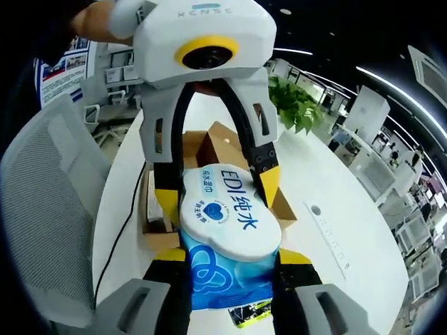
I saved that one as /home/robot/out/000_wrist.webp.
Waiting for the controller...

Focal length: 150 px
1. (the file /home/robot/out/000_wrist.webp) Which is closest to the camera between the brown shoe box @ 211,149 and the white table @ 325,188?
The brown shoe box.
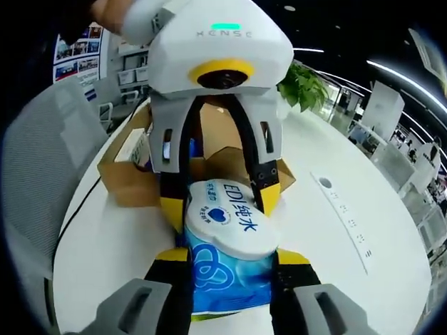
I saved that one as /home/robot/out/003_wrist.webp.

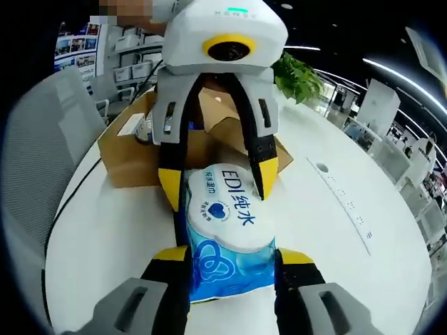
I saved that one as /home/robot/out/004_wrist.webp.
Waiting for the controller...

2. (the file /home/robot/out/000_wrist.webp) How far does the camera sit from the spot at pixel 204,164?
409 mm.
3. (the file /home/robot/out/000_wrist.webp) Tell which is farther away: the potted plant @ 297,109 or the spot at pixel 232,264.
The potted plant @ 297,109.
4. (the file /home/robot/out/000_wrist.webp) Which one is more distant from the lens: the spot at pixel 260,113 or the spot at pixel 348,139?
The spot at pixel 348,139.
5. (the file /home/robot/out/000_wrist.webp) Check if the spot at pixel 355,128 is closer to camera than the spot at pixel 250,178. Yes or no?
No.
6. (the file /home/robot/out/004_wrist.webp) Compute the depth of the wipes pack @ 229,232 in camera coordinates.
106 mm.
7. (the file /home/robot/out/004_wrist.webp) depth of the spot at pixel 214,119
246 mm.
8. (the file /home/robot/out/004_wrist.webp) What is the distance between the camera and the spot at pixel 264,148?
132 mm.
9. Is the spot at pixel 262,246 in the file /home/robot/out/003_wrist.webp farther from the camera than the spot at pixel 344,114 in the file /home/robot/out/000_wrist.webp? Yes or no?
No.
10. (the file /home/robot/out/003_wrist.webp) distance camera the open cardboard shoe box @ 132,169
166 mm.
